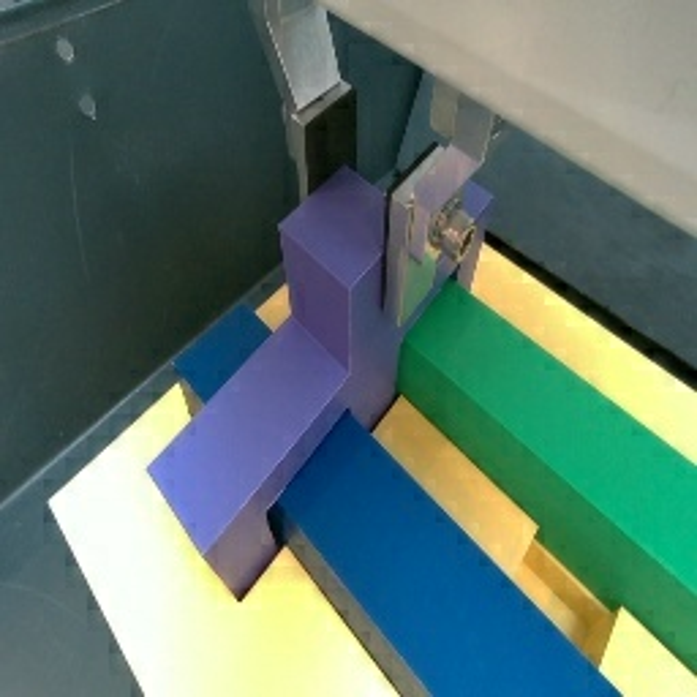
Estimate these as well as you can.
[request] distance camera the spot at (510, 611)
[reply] about 12.8 centimetres
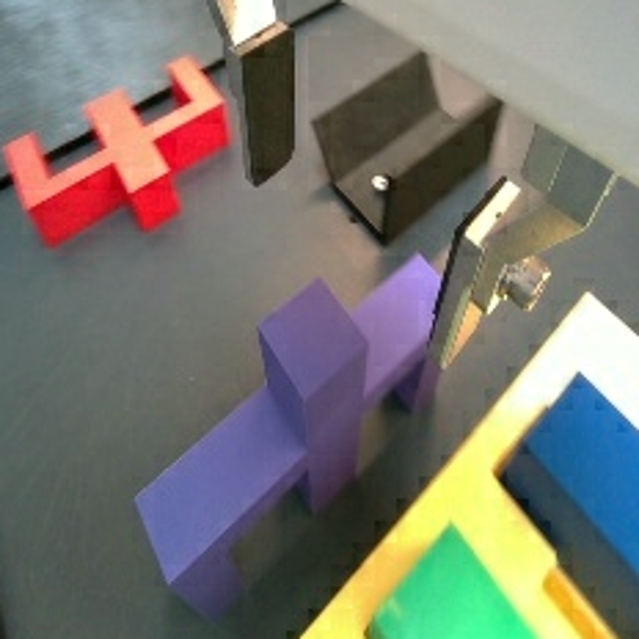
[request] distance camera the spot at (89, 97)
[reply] about 37.2 centimetres
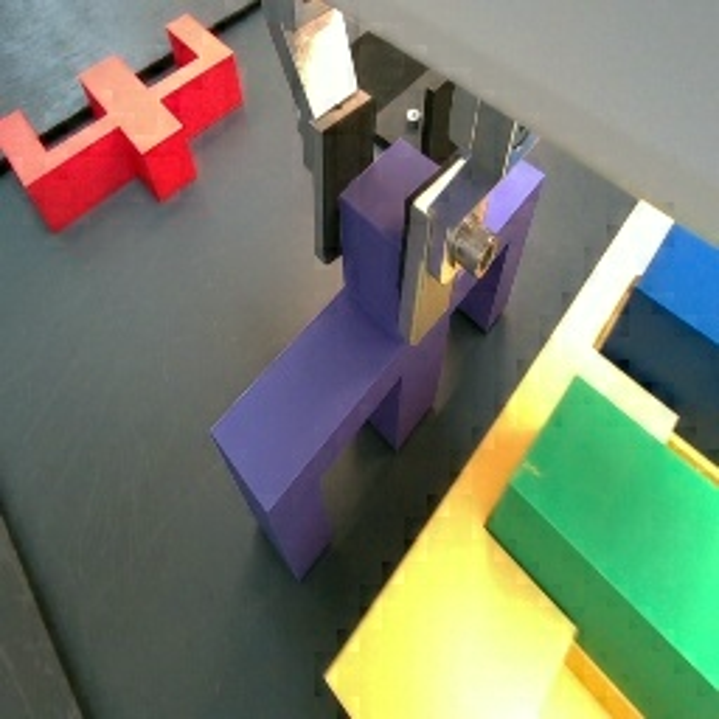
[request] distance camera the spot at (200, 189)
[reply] about 30.3 centimetres
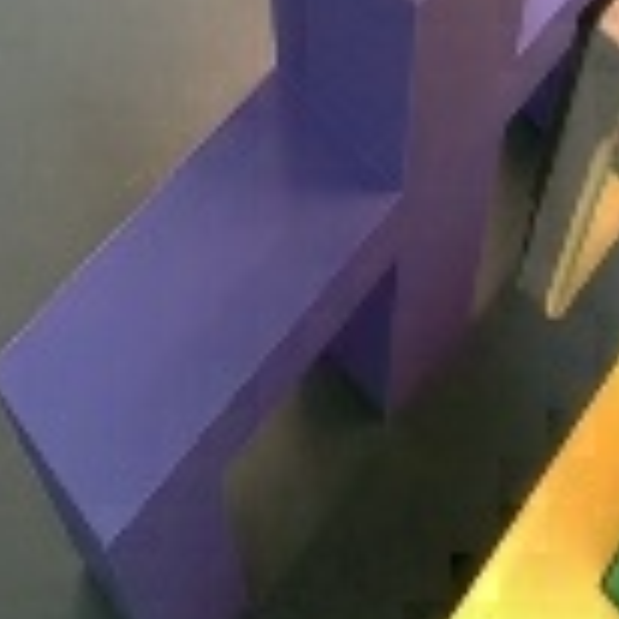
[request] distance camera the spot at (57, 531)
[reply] about 20.5 centimetres
